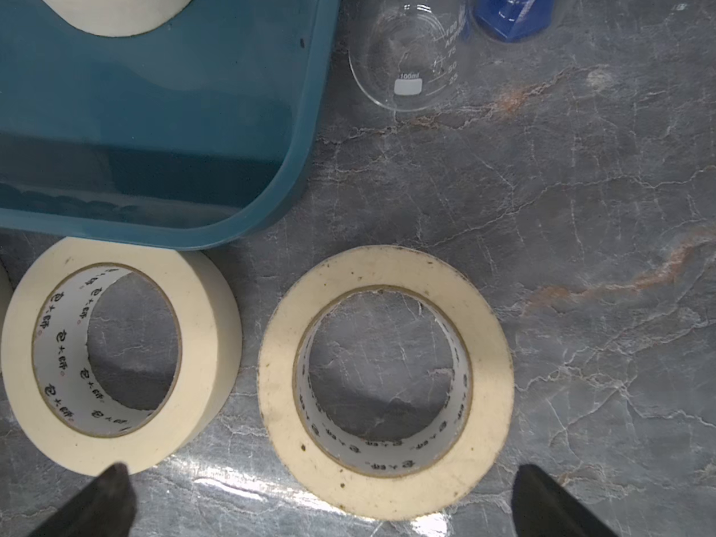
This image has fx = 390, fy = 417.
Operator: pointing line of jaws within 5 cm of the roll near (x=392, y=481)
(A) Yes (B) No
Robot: B
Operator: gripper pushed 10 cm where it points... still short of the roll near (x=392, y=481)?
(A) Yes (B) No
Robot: B
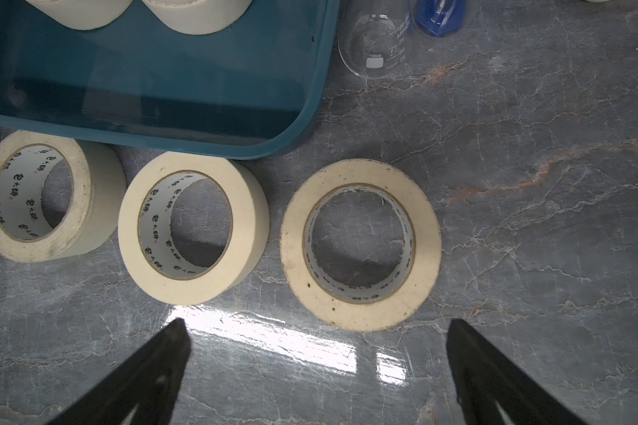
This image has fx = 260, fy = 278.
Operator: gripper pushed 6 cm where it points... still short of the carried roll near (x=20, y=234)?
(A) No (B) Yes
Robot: B
